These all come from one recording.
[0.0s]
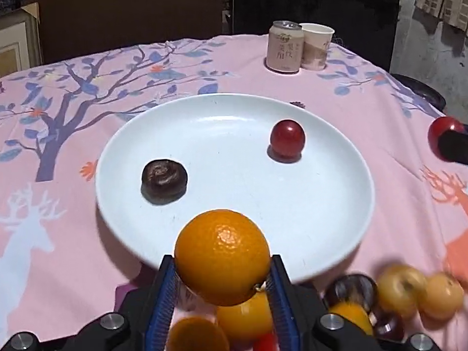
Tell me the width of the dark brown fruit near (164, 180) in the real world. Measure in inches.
approx. 1.6 in
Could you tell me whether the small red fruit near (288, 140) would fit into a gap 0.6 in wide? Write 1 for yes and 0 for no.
0
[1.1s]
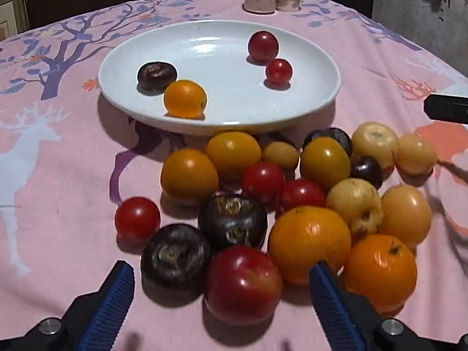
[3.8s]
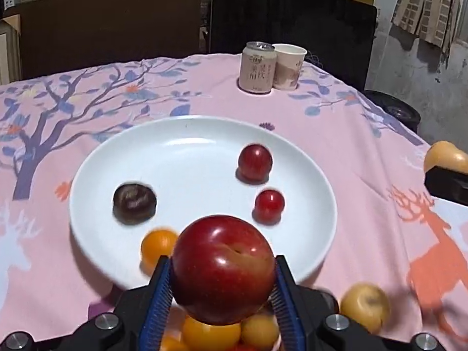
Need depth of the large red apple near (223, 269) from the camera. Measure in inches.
approx. 3.7 in
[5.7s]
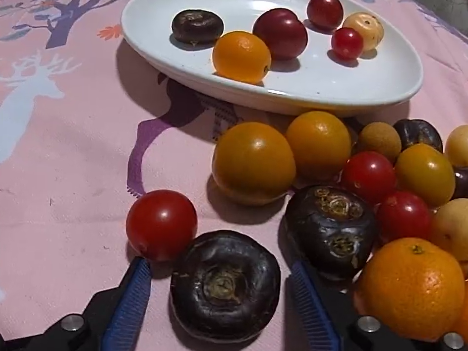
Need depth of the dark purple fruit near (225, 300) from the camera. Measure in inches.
approx. 3.9 in
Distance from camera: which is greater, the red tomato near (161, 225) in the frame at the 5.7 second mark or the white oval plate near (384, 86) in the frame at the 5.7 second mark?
the white oval plate
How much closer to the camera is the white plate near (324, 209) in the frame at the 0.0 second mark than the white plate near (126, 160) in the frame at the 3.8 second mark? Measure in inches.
2.4 in
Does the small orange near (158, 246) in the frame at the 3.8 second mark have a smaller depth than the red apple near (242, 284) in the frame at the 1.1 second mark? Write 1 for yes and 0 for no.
0
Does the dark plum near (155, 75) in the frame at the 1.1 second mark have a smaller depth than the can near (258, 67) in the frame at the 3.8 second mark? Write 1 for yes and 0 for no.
1
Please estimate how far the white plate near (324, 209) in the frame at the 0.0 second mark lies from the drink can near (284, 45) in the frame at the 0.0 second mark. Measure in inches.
approx. 13.8 in
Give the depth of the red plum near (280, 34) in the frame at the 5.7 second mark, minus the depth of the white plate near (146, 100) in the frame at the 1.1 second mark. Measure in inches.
-3.8 in
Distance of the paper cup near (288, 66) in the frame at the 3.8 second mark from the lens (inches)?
approx. 21.5 in
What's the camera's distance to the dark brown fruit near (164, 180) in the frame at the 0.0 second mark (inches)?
approx. 10.4 in
